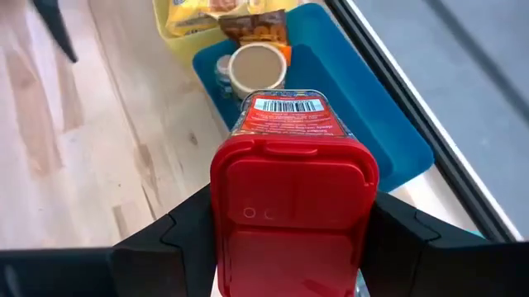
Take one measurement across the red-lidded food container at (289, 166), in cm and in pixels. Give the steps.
Actual size ≈ 4.7 cm
Edge pixels: (211, 193), (376, 193)
Apparent size = 376 − 211 = 165 px
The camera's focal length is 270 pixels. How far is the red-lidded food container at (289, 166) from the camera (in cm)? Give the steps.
Depth = focal length × actual size ÷ apparent size = 270 × 4.7 ÷ 165 = 7.7 cm
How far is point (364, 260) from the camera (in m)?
0.086
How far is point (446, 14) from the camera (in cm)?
146.2
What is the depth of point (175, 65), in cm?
40.0
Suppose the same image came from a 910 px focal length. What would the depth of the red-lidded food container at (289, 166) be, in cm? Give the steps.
Depth = focal length × actual size ÷ apparent size = 910 × 4.7 ÷ 165 = 25.9 cm
